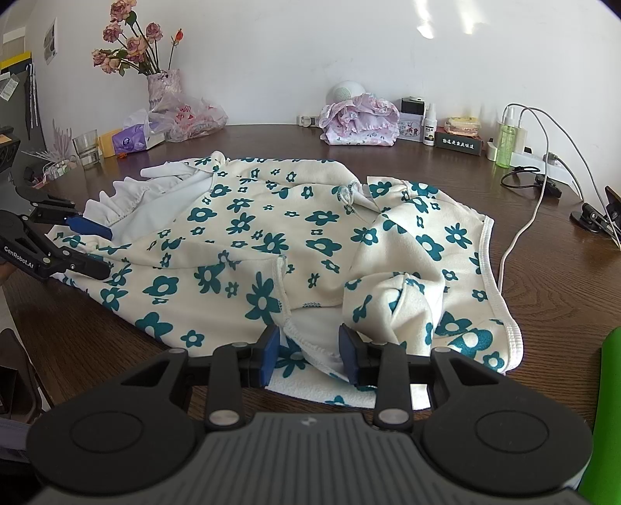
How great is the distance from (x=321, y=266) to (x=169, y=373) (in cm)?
15.2

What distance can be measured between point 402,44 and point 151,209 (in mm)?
667

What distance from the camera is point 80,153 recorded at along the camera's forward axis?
0.637m

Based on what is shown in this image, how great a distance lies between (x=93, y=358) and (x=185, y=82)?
1.049m

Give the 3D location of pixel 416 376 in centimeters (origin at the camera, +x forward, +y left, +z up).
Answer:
(8.4, -3.4, -3.6)

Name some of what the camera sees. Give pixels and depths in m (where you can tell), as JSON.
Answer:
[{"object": "round white speaker", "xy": [344, 91], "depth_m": 0.610}, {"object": "clear drinking glass", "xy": [86, 147]}, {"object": "dark brown wood-grain table", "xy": [543, 272], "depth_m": 0.213}, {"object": "small white spray bottle", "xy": [429, 126], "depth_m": 0.549}, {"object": "crinkled plastic bag", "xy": [193, 116], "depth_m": 0.756}, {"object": "purple tissue pack", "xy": [129, 141], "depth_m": 0.665}]

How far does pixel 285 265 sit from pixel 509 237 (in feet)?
0.784

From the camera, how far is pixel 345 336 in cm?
11.8

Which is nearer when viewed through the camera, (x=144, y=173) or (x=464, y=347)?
(x=464, y=347)

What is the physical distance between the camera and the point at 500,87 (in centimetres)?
48.5

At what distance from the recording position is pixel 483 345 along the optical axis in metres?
0.143

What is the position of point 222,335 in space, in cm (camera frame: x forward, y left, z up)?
(16.9, 5.4, -4.4)

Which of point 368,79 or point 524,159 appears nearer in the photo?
point 524,159

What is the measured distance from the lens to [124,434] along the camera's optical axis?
1.71 inches

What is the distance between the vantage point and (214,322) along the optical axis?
0.176 meters

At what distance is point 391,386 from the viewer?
0.069 meters

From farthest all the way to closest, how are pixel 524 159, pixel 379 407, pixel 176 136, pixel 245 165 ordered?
pixel 176 136
pixel 524 159
pixel 245 165
pixel 379 407

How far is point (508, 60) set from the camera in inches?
16.99
